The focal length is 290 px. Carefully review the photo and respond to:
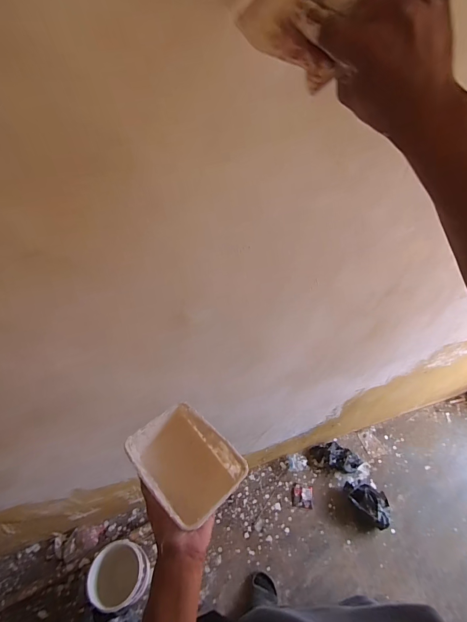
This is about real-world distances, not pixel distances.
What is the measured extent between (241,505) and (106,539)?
55.9cm

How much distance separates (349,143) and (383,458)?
1.518 m

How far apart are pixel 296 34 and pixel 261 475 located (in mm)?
1496

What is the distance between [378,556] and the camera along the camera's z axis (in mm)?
1180

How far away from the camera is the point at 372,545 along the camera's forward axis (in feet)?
3.953

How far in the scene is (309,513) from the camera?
1.281m

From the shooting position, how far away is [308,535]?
1233mm

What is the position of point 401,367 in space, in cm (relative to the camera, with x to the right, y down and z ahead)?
(60.0, 20.3, 105.2)

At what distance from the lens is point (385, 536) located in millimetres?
1229

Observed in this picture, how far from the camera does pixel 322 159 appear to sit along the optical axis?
41.1 centimetres

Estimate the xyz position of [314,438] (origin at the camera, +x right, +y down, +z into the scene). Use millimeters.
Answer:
(382, 601, 1386)

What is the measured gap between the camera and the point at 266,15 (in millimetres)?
257

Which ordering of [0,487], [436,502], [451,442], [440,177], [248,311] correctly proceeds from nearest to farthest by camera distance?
[440,177] → [248,311] → [0,487] → [436,502] → [451,442]

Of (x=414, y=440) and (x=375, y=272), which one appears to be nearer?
(x=375, y=272)

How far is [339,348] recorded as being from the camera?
81.7 cm

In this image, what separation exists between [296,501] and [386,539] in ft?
1.256

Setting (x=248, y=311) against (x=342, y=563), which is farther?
(x=342, y=563)

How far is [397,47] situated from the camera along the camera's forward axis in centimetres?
21.0

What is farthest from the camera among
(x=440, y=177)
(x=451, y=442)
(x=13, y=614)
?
(x=451, y=442)

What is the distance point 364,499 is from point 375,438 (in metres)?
0.338

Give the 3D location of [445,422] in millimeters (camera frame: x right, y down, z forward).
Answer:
(1141, 600, 1582)

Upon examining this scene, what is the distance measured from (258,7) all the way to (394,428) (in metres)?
1.747
